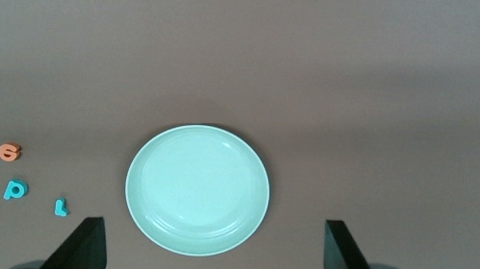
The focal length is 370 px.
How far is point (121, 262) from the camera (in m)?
0.56
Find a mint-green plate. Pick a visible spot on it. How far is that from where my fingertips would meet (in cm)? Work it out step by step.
Where the fingertips would meet: at (218, 228), depth: about 16.4 cm
Mint-green plate: at (196, 184), depth: about 53.1 cm
Forward = object depth - fingertip depth = 53.1 - 16.4 = 36.7 cm
Right of the fingertips: about -5.5 cm
Down from the fingertips: about 7.2 cm
Straight-line distance = sqrt(forward^2 + right^2 + down^2) = sqrt(36.7^2 + (-5.5)^2 + 7.2^2) = 37.8 cm
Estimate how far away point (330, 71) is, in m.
0.50
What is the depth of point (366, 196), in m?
0.54
